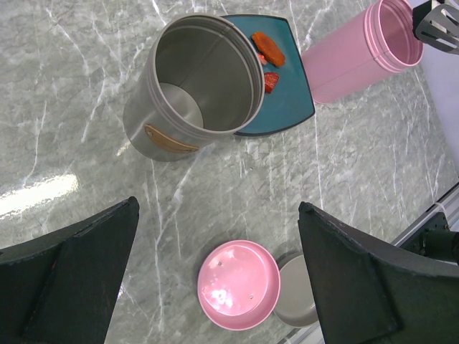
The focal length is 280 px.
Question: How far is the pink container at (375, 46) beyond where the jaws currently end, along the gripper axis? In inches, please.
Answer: Approx. 12.0 in.

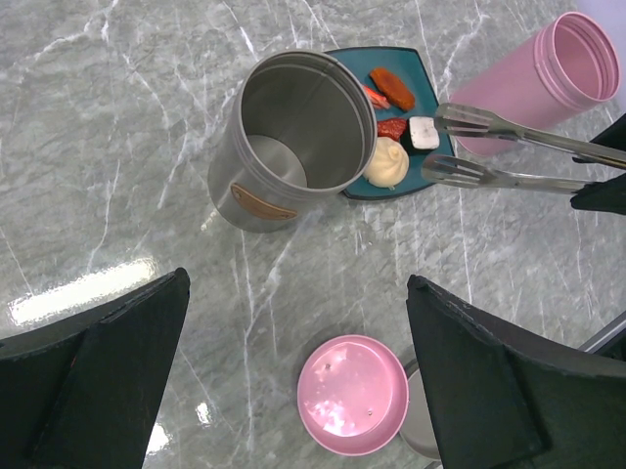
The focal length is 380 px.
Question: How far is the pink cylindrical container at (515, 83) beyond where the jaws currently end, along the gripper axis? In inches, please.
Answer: Approx. 12.7 in.

